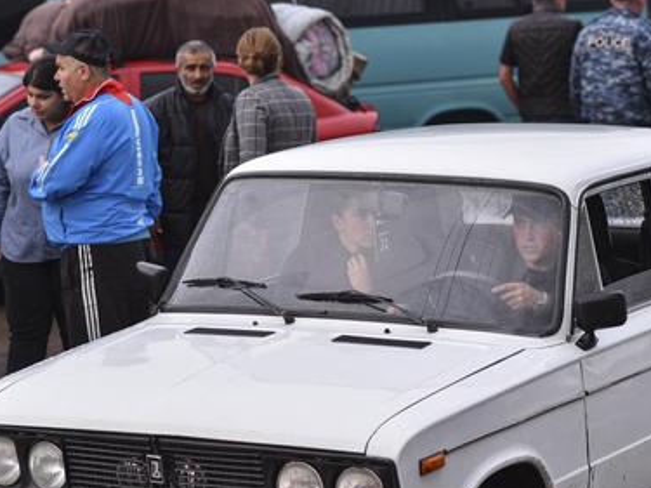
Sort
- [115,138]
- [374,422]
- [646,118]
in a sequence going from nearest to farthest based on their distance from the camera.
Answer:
[374,422]
[115,138]
[646,118]

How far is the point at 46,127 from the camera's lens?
30.2 feet

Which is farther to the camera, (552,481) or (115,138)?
(115,138)

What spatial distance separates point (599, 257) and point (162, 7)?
7.38m

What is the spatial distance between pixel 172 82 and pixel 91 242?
16.3 feet

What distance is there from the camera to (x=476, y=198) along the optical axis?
6800 millimetres

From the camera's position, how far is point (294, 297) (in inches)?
267

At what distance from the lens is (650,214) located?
7234mm

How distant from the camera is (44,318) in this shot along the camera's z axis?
9.19 metres

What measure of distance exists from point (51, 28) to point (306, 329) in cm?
765

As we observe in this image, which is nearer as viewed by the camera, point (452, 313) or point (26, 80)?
point (452, 313)

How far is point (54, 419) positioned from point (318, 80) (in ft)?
28.7

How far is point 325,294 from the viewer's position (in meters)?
6.72

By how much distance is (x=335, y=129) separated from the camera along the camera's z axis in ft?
45.1

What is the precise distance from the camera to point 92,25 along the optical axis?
13.6m

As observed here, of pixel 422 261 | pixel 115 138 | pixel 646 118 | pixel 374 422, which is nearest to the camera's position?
pixel 374 422

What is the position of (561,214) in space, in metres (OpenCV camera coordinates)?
(0.77, -0.10, 6.72)

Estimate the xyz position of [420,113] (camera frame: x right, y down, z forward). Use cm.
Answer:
(80, -109, 1735)

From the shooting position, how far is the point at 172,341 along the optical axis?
22.0 feet

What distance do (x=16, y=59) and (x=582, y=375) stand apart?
836 cm

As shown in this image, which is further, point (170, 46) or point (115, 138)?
point (170, 46)

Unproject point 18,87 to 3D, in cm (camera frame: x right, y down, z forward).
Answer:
(-195, -99, 1322)

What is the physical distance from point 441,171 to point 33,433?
5.52ft
